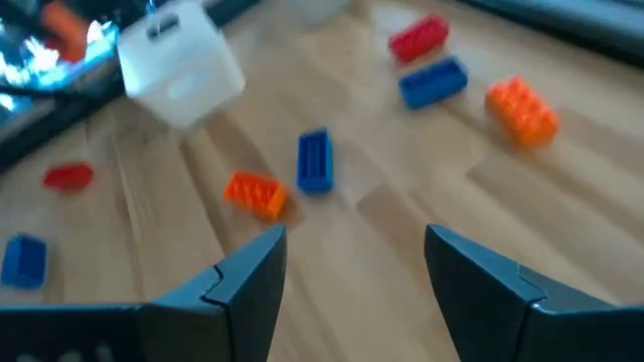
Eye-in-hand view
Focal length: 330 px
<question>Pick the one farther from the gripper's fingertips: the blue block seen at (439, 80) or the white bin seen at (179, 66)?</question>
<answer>The white bin</answer>
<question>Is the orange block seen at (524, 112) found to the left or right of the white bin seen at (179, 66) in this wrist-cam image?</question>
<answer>Right</answer>
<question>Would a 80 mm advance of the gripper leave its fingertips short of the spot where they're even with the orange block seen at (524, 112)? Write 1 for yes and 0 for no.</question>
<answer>1</answer>
